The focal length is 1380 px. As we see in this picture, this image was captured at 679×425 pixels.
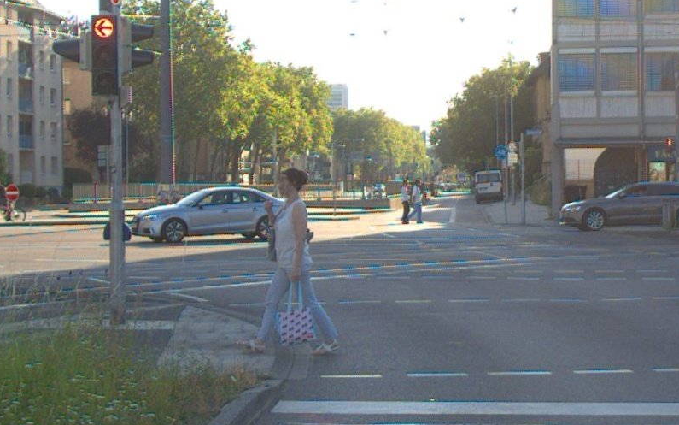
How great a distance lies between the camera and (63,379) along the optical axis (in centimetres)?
808

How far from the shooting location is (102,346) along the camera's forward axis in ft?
28.2

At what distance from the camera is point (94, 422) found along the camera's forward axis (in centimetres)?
675

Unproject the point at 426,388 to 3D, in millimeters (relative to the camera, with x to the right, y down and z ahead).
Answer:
(653, 1250, 10316)

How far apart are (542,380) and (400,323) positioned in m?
4.22

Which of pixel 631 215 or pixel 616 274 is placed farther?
pixel 631 215

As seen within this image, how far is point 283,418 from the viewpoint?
9.02 meters

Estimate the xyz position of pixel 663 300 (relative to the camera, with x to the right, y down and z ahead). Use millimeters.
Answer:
(4159, 1084, 17444)

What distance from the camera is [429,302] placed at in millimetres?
17515

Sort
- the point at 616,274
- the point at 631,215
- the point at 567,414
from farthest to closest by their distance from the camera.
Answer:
1. the point at 631,215
2. the point at 616,274
3. the point at 567,414

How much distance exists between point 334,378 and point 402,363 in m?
1.09

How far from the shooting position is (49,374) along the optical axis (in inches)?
336

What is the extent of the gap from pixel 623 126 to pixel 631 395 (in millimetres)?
48668

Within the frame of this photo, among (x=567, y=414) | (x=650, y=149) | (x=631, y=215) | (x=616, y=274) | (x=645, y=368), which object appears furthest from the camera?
(x=650, y=149)

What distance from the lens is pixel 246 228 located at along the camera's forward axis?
38.3 metres

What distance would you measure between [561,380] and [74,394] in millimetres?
4207

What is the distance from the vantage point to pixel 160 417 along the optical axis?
7.94 m

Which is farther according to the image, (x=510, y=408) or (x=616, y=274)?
(x=616, y=274)

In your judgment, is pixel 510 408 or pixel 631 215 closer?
pixel 510 408

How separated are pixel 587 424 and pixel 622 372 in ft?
8.21

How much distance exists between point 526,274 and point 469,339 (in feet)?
29.6

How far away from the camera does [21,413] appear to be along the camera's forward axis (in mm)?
7527

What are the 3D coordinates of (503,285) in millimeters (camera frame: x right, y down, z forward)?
(2395, 1017, 20028)
